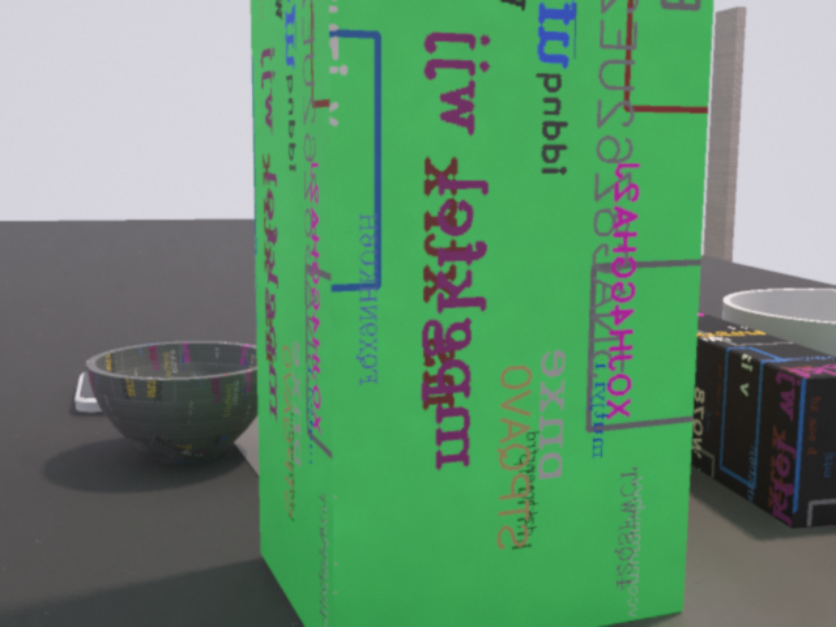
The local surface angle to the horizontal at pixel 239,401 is 71 degrees.
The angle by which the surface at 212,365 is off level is 75 degrees.
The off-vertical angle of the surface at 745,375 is 0 degrees.
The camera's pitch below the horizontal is 9 degrees.
